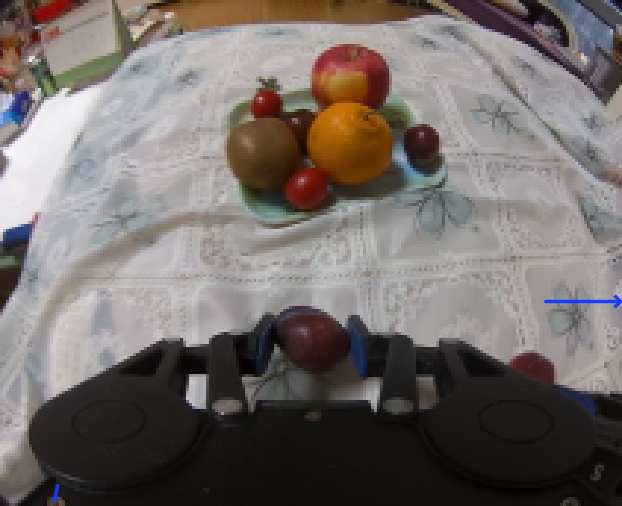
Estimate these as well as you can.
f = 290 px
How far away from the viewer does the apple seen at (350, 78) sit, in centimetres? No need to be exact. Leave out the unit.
21
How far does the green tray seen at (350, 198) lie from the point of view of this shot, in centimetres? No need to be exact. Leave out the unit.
23
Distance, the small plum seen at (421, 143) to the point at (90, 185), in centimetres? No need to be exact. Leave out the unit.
35
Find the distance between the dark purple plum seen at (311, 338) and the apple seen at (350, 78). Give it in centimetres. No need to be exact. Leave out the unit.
21
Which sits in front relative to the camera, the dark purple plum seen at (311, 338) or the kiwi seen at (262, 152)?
dark purple plum
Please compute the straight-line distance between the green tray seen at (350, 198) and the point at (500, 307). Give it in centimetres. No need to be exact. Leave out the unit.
15
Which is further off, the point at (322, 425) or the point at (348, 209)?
point at (348, 209)
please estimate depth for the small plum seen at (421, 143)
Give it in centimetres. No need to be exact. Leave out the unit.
23
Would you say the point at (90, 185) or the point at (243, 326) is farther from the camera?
point at (90, 185)
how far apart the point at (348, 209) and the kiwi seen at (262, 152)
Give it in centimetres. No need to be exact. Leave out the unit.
8
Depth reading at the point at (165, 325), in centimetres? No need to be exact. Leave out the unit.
18
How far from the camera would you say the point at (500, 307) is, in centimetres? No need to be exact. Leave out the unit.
19
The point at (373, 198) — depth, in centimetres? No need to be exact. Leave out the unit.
23
